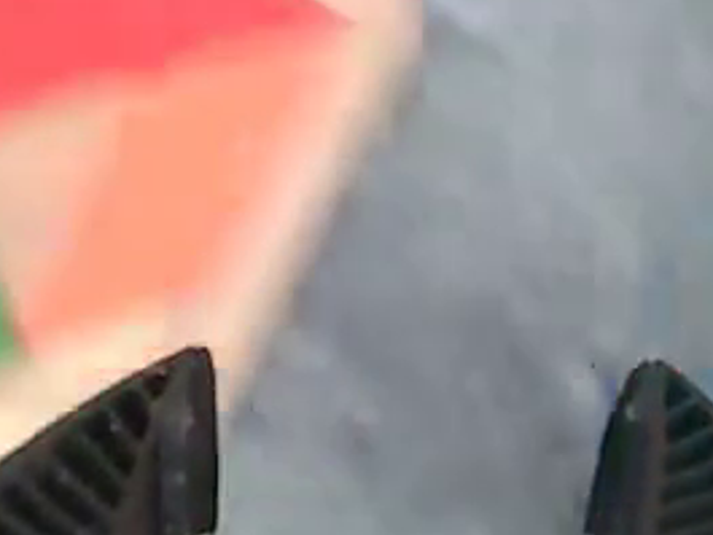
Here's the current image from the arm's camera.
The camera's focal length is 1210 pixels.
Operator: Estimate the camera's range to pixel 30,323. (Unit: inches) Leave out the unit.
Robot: 7.6
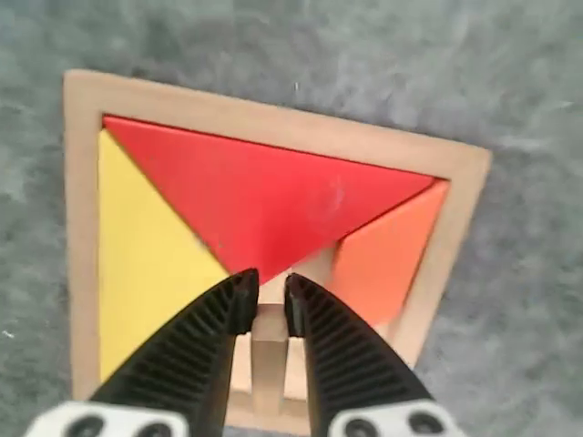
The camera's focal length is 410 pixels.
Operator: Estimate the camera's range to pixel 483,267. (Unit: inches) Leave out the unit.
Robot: 5.6
